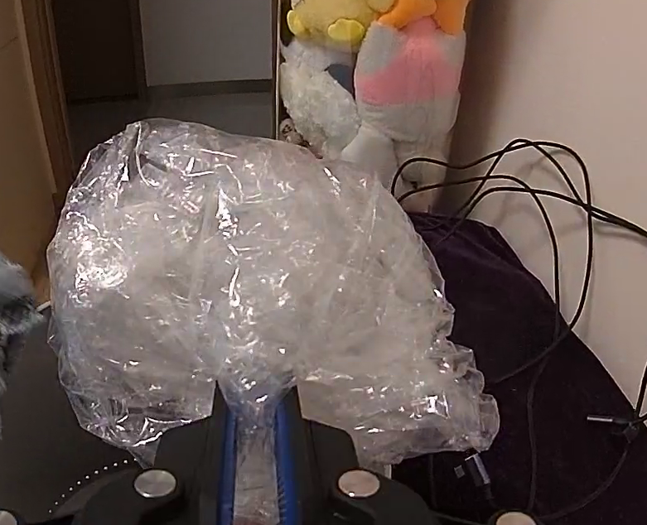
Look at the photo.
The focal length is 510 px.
which of the spot at [620, 462] and the spot at [165, 243] does the camera see from farther away
Use a full sentence. Answer: In terms of distance to the camera, between the spot at [620, 462] and the spot at [165, 243] the larger belongs to the spot at [620, 462].
distance camera the spot at [219, 421]
Use cm. Use a full sentence. Answer: The distance from the camera to the spot at [219, 421] comes out to 9.8 centimeters.
Which one is farther, camera-wise: the spot at [443, 467] or the spot at [360, 266]? Use a full sentence. Answer: Ranking the spot at [443, 467] and the spot at [360, 266] by depth, the farther comes out as the spot at [443, 467].
